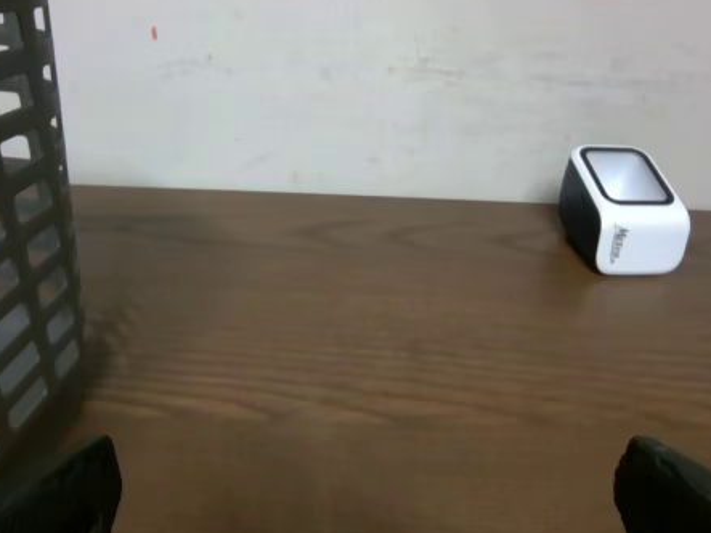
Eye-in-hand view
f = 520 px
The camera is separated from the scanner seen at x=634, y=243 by 0.46 meters.
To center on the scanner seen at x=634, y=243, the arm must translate right.
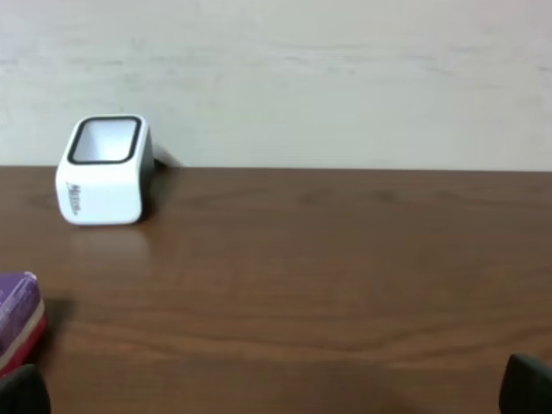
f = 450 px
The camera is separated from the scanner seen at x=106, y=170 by 0.46 meters.
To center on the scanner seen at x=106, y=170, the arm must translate left.
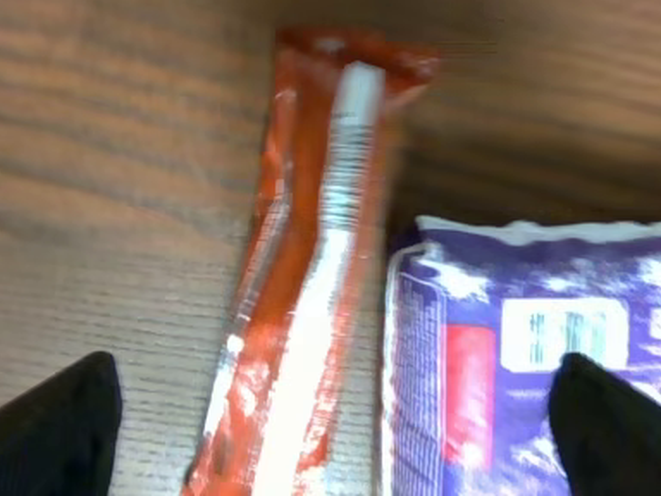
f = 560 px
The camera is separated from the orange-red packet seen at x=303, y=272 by 0.17 meters.
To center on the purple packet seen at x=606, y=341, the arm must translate right.
